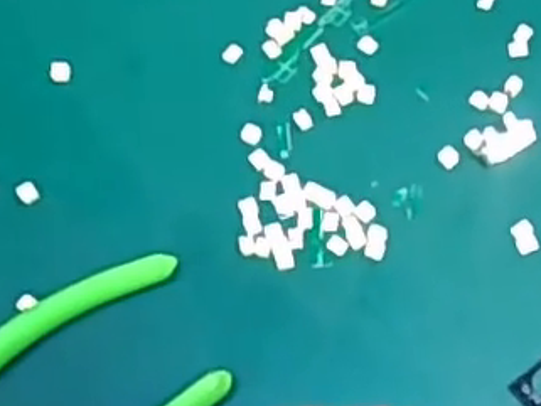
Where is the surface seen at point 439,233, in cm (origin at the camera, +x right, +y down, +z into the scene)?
(5.2, 0.9, 32.9)

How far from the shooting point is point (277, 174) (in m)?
0.343

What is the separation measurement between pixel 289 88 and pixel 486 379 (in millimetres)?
114

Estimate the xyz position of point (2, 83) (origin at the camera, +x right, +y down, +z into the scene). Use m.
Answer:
(-0.088, -0.040, 0.369)

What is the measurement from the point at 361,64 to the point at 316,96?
1.9cm

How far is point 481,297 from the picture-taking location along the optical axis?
320mm

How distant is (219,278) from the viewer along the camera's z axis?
1.091 feet

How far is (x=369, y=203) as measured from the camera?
1.098 feet

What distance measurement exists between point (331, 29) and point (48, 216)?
0.110 m

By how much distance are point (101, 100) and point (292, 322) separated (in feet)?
0.333

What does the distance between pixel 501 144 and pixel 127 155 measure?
12.0cm

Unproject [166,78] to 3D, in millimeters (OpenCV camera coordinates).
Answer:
(-34, -41, 364)

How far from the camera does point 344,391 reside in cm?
31.6

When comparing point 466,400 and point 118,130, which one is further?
point 118,130

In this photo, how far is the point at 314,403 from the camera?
315mm

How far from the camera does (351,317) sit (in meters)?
0.325

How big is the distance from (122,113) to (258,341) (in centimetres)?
9.2

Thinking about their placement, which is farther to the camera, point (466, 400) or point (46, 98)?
point (46, 98)

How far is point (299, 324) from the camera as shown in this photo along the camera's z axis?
32.5 cm

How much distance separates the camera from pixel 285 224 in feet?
1.105

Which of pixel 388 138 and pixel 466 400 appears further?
pixel 388 138
